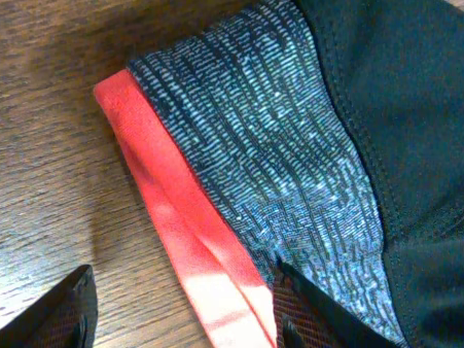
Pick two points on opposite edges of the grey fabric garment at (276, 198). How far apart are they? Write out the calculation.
Real size ≈ 3.8 cm
Edges: (227, 221), (359, 160)
Size in pixels = √((359 - 227)² + (221 - 160)²) = 145 px
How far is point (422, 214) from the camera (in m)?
0.096
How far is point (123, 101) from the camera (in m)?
0.076
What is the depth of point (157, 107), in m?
0.074
